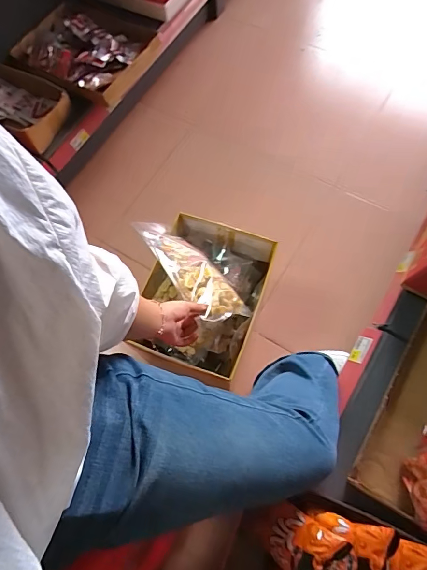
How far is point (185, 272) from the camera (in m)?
0.71
